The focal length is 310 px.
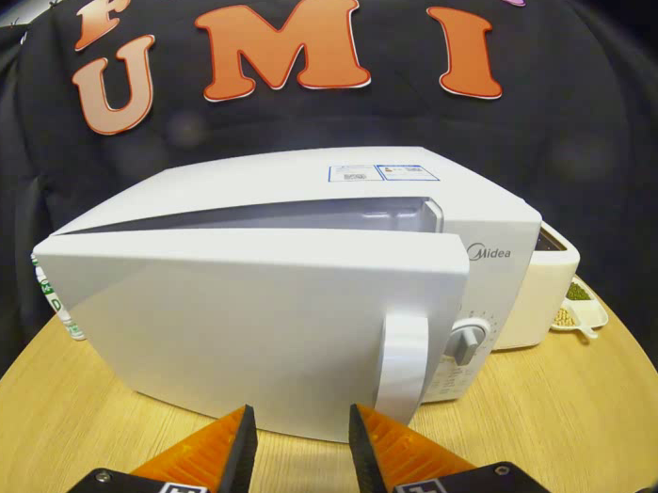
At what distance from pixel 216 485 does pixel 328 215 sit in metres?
0.175

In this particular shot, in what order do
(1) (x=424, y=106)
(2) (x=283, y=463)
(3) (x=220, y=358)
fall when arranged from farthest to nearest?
1. (1) (x=424, y=106)
2. (2) (x=283, y=463)
3. (3) (x=220, y=358)

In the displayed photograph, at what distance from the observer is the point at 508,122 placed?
1.771ft

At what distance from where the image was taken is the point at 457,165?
0.929 feet

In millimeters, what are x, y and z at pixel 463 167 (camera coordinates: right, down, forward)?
(131, -90, 272)

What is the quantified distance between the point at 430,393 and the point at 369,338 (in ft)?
0.563

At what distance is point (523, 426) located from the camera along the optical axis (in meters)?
0.227

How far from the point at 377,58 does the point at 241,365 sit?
25.02 inches

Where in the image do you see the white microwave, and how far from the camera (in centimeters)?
(487, 217), 16.4 centimeters

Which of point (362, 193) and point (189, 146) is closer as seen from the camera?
point (362, 193)

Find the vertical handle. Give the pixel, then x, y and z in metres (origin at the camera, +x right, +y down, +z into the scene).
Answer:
(402,362), at (0.033, 0.057, 0.124)

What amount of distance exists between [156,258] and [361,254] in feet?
0.351

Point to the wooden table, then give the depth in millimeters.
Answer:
(534, 423), 226 millimeters

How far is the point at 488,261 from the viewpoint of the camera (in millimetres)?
177

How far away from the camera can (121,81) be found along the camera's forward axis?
514 millimetres

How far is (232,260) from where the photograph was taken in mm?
138

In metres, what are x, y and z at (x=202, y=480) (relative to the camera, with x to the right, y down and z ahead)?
(-0.039, 0.085, 0.065)

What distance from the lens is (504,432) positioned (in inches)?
8.91

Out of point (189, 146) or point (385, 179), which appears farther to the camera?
point (189, 146)

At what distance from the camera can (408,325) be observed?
13.3cm
